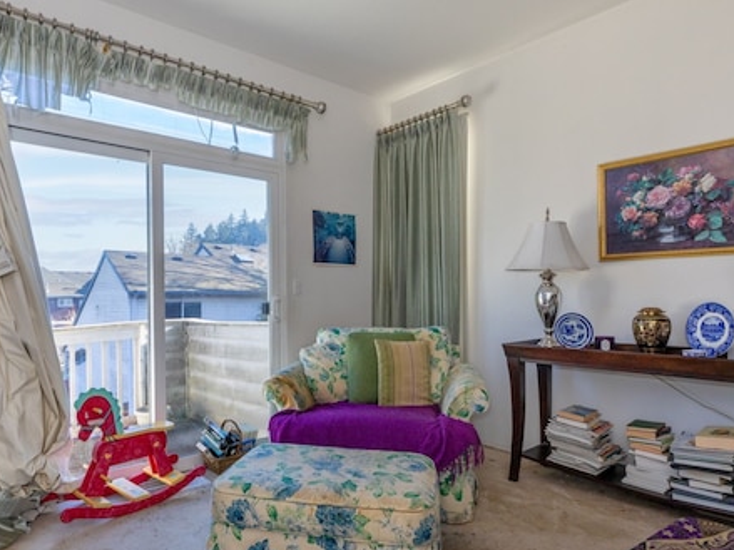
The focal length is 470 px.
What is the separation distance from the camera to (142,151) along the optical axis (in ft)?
8.43

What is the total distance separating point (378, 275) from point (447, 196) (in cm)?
78

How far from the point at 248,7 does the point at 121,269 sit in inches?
61.5

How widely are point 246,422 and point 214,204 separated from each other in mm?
1434

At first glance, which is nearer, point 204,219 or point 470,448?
point 470,448

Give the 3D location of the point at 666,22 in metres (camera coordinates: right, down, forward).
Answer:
(1.48, -1.26, 2.67)

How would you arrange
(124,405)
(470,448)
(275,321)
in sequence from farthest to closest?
(275,321) → (124,405) → (470,448)

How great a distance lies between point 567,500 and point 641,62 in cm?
228

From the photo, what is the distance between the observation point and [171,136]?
2.68m

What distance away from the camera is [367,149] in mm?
3744

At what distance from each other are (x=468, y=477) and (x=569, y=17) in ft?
8.34

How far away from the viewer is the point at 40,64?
213 centimetres

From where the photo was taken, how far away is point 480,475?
2.72 meters

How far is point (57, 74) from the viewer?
2.17m

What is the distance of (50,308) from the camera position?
221cm

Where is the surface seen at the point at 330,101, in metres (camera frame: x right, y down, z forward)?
(-0.29, -1.25, 3.51)

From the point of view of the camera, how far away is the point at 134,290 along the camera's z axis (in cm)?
250

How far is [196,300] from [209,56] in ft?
4.82

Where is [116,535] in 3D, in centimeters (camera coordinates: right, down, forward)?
(-107, 111, 185)

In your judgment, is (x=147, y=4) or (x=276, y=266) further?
(x=276, y=266)

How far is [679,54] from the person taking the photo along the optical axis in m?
2.64

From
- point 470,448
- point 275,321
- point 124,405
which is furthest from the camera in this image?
point 275,321

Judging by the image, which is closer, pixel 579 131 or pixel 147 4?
pixel 147 4
